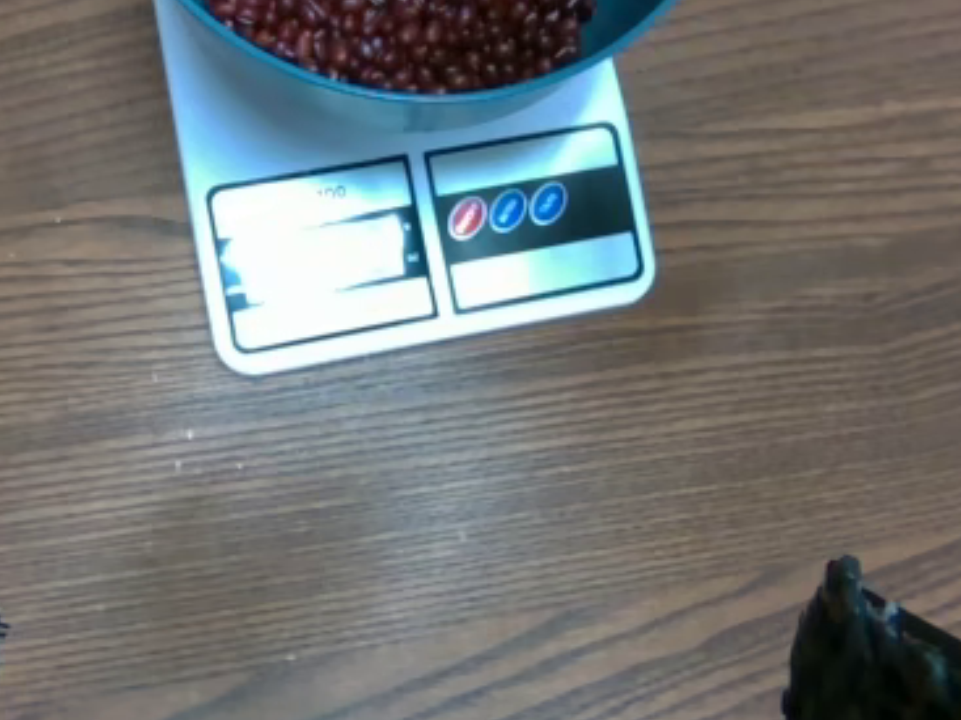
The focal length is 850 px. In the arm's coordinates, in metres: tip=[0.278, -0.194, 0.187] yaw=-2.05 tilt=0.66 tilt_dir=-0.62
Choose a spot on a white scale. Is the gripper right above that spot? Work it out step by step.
White scale: at (383, 239)
Where the gripper would land: (338, 532)
Gap right in the picture: about 0.012 m
Gap up in the picture: about 0.096 m
Picture right, in the arm's axes = (cos(yaw), sin(yaw)) = (cos(-2.05), sin(-2.05)) = (-0.461, -0.887)
Picture up, in the arm's axes = (-sin(yaw), cos(yaw)) = (0.887, -0.461)
Move = gap right * picture right + gap up * picture up = 0.012 * (-0.461, -0.887) + 0.096 * (0.887, -0.461) = (0.080, -0.055) m
Goal = tip + move = (0.278, -0.194) + (0.080, -0.055) = (0.358, -0.249) m
Length of the move = sqrt(0.080^2 + (-0.055)^2) = 0.097 m
Lined up (within 0.02 m)? 0.097 >= 0.02, so no
